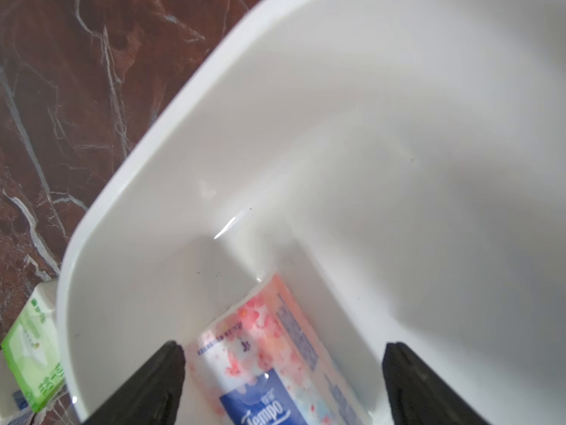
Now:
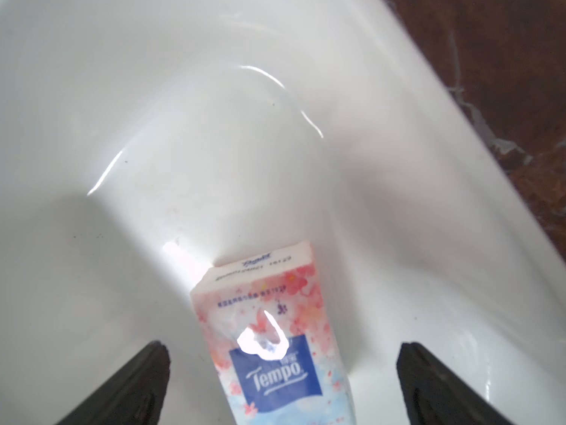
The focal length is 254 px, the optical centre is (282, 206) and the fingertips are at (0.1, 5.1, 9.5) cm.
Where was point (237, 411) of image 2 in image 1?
out of view
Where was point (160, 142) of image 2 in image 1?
[285, 193]
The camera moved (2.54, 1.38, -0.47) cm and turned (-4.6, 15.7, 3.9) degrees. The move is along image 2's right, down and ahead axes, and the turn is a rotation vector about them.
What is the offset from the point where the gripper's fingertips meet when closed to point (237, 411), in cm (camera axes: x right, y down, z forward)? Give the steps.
Match in image 1: out of view, so can't triangulate
Estimated depth ≈ 10.5 cm
Right of the camera ≈ -1.9 cm
Down from the camera ≈ 7.9 cm
Offset = (right, down, depth) - fingertips = (-1.9, 7.9, 10.5) - (0.1, 5.1, 9.5) = (-2.0, 2.8, 1.0) cm
Between the fingers? no
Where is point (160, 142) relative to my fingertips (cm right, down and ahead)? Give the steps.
Match in image 1: (285, 193)
Lens distortion: small
With the camera's turn undone = (285, 193) rotated by (4.6, -15.7, -3.9) degrees = (212, 174)
Parallax in x = 212 - 160 = 52 px
Pixels from centre = 212 - 282 = -70 px
Depth = (focal length × move right - pixels from centre × move ahead) / parallax = (254 × 2.54 - (-70) × (-0.47)) / 52 = (645.16 - 32.9) / 52 = 612.26 / 52 = 11.8 cm
Right of the camera ≈ -5.7 cm
Down from the camera ≈ -2.8 cm
Offset = (right, down, depth) - fingertips = (-5.7, -2.8, 11.8) - (0.1, 5.1, 9.5) = (-5.8, -7.9, 2.3) cm
Between the fingers? no
